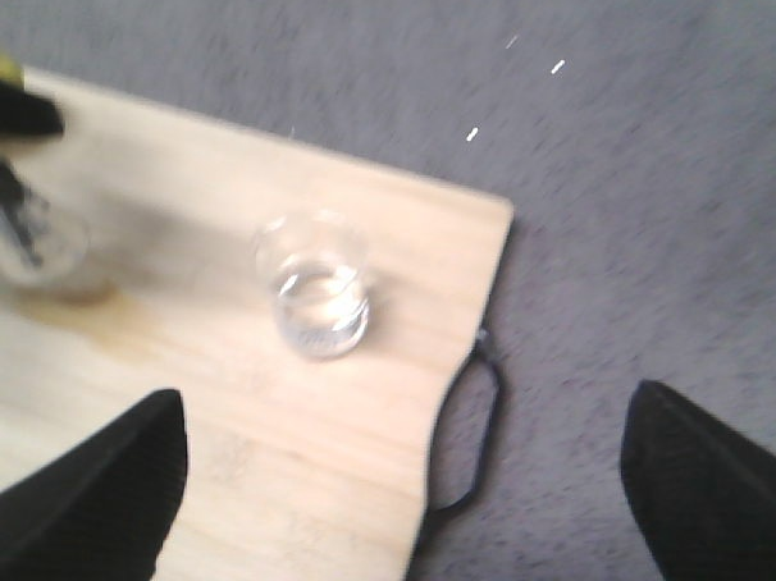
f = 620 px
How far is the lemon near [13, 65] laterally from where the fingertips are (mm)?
219 millimeters to the left

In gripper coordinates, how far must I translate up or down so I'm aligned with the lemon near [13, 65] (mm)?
49 millimeters up

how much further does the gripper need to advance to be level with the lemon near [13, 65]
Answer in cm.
around 27.0 centimeters

